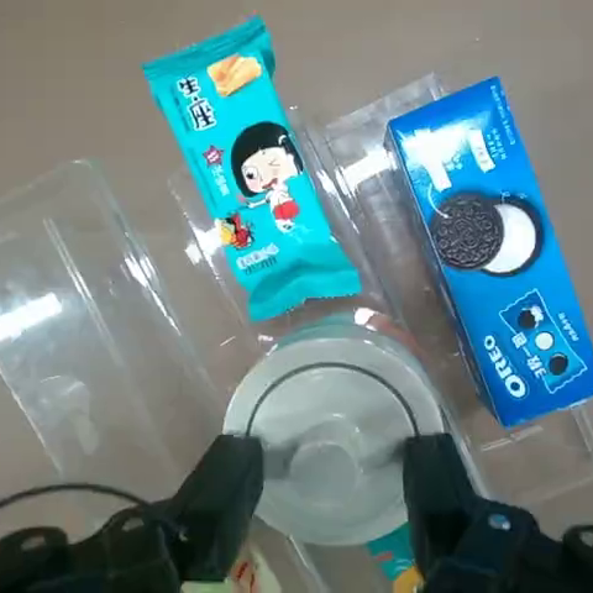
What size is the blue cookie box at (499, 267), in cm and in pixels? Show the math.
Actual size ≈ 17.3 cm
Endpoints: (440, 99), (551, 411)
Size in the image = √((551 - 440)² + (411 - 99)²) = 331 px
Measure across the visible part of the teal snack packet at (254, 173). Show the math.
Actual size ≈ 11.8 cm
Endpoints: (202, 42), (305, 299)
Size in the image = √((305 - 202)² + (299 - 42)²) = 277 px
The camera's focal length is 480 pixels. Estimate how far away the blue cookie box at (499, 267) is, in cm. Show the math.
Depth = focal length × actual size / size in the image = 480 × 17.3 / 331 = 25.1 cm
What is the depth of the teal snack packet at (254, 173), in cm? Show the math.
Depth = focal length × actual size / size in the image = 480 × 11.8 / 277 = 20.4 cm
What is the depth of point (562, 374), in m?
0.25
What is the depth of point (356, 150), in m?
0.32
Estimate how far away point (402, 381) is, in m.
0.16
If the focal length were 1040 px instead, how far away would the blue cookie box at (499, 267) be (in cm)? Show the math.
Depth = focal length × actual size / size in the image = 1040 × 17.3 / 331 = 54.4 cm
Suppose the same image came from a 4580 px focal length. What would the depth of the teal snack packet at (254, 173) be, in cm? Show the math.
Depth = focal length × actual size / size in the image = 4580 × 11.8 / 277 = 195.1 cm
